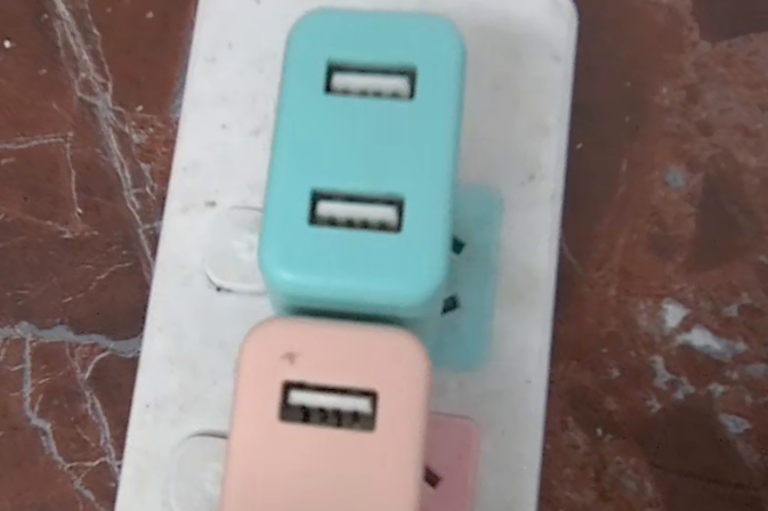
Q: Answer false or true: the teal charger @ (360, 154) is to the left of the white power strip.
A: true
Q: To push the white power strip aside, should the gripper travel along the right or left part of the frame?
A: right
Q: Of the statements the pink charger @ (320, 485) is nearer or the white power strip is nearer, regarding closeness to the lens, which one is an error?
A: the white power strip is nearer
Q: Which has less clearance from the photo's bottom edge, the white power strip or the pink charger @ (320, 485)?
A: the pink charger
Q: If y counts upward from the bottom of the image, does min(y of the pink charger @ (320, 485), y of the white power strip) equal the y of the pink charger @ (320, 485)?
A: yes
